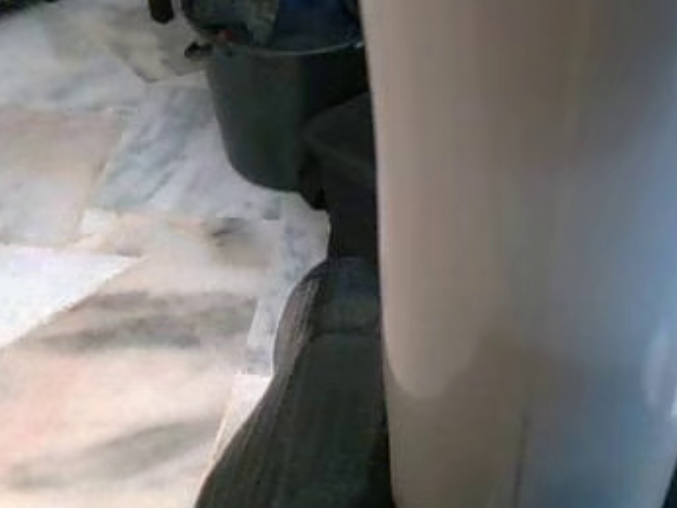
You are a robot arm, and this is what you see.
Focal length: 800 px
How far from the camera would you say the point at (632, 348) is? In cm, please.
5.9 centimetres
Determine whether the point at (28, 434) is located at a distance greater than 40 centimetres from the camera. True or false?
True
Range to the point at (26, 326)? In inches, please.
40.7 inches
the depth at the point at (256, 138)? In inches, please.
45.2 inches
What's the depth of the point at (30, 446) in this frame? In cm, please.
92.3 centimetres
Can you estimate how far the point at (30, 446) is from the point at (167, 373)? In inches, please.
6.5 inches
